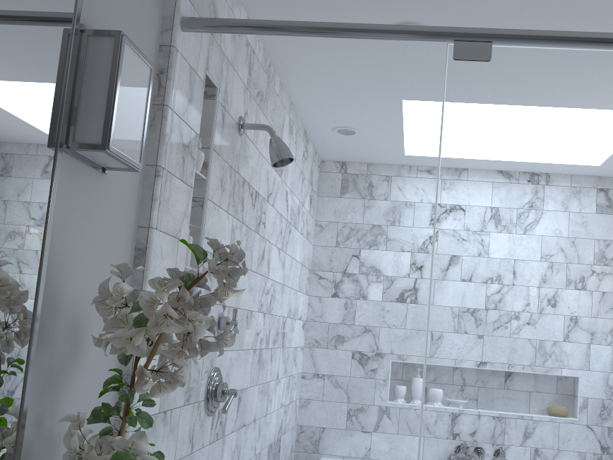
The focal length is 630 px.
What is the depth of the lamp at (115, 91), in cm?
133.9
